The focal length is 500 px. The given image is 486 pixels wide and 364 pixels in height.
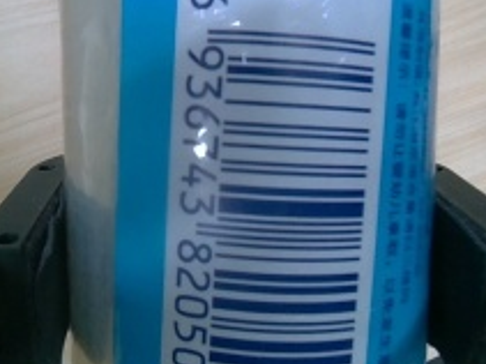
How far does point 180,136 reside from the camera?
0.063 metres

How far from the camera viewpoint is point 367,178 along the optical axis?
0.069m

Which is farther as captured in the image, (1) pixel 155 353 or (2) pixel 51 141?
(2) pixel 51 141

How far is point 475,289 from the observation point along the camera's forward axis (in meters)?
0.077

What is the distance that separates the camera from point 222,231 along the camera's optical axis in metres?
0.064

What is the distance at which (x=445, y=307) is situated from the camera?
0.277 feet

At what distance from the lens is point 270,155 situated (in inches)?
2.49

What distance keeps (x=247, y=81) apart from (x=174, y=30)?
1.1cm

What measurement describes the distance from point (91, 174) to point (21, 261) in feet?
0.050

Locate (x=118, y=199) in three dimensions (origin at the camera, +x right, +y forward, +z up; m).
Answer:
(-0.017, 0.066, -0.002)

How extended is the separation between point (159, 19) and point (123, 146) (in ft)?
0.056

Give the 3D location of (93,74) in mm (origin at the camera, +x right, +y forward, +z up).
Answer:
(-21, 67, 15)

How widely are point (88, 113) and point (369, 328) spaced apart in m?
0.049

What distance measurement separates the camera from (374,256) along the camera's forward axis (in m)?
0.071

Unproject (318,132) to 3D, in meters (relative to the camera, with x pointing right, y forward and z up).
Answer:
(0.009, 0.065, 0.006)

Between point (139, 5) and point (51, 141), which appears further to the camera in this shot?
point (51, 141)

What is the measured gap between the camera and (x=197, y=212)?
0.064 meters

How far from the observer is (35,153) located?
242 millimetres

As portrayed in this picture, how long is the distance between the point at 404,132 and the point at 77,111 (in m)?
0.047
